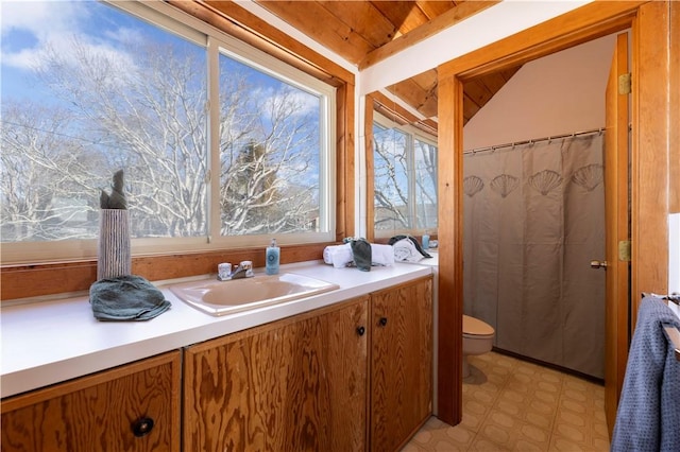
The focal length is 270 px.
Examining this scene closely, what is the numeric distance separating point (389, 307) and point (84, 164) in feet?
4.65

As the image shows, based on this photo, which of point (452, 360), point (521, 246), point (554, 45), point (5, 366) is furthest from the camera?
point (521, 246)

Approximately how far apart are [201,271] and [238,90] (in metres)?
1.00

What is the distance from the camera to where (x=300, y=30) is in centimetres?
167

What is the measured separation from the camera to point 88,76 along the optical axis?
42.9 inches

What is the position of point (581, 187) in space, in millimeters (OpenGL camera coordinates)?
(1769, 284, -2008)

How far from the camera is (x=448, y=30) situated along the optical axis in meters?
1.60

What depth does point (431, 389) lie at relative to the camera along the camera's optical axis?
1.63 m

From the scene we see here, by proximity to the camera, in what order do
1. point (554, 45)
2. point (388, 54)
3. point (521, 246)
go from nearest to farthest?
1. point (554, 45)
2. point (388, 54)
3. point (521, 246)

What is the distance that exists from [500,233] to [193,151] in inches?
93.9

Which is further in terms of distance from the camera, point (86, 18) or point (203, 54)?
point (203, 54)

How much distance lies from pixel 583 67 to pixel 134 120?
3055 mm

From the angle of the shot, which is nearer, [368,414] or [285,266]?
[368,414]

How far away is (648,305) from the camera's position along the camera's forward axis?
738mm

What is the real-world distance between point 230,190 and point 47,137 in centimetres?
69

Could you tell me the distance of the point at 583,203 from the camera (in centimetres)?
200

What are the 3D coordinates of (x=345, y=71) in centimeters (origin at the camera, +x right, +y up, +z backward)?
(4, 111, -196)

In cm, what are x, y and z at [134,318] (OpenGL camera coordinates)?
(-56, -26, -75)

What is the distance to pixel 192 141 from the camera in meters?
1.36

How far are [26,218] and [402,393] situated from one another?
5.69 ft

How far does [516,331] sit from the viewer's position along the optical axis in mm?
2275

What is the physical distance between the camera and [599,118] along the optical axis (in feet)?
6.63

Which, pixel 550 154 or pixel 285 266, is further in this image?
pixel 550 154
